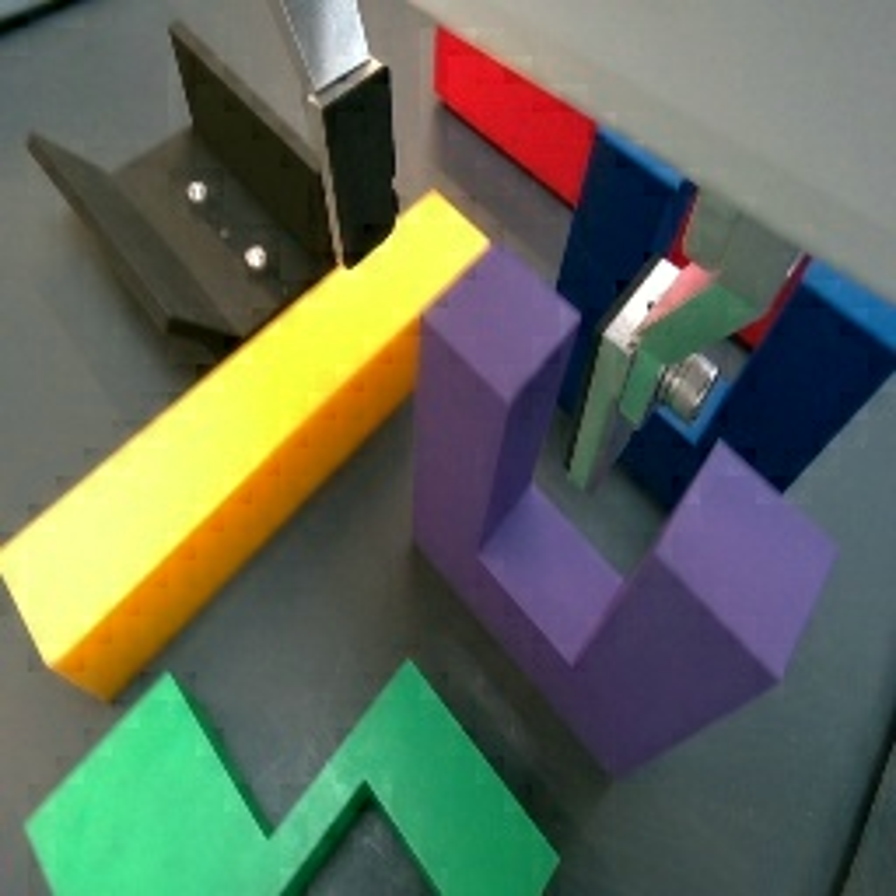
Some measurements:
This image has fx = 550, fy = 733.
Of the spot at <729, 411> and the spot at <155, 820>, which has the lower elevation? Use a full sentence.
The one that's lower is the spot at <155, 820>.
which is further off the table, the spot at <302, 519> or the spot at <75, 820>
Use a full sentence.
Of the spot at <302, 519> and the spot at <75, 820>, the spot at <75, 820> is higher.
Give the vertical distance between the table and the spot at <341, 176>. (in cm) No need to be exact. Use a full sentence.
Measured up from the table, the spot at <341, 176> is at 12 cm.
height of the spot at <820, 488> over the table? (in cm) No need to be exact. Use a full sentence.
The spot at <820, 488> is 0 cm above the table.
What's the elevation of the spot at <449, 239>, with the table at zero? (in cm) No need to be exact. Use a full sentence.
The spot at <449, 239> is 4 cm above the table.
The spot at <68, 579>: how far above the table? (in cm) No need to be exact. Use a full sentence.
Measured up from the table, the spot at <68, 579> is at 4 cm.
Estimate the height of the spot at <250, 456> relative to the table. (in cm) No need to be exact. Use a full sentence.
Measured up from the table, the spot at <250, 456> is at 4 cm.
